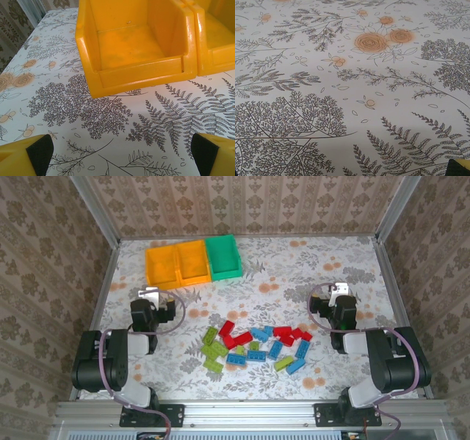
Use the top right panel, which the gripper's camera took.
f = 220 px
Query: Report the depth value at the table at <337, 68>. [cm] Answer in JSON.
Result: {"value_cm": 23.7}
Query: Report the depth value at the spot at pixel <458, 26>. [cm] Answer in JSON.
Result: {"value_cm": 29.5}
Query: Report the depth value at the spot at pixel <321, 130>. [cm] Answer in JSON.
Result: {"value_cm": 18.6}
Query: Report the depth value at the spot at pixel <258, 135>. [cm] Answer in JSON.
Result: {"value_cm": 18.0}
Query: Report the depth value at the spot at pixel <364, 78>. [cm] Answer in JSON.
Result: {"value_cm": 22.9}
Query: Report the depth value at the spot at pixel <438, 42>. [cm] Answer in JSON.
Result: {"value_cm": 27.3}
